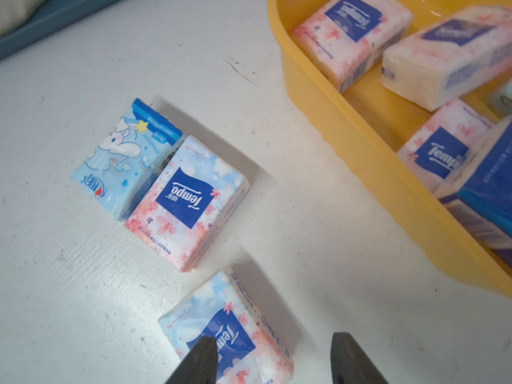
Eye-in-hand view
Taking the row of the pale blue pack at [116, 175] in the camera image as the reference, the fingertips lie below it.
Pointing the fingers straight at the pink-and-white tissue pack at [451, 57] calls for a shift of 11.3 cm right and 10.1 cm up.
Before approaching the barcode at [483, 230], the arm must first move 12.1 cm right and 2.1 cm up.
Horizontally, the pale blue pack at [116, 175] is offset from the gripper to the left.
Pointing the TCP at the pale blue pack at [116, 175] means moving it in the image up.
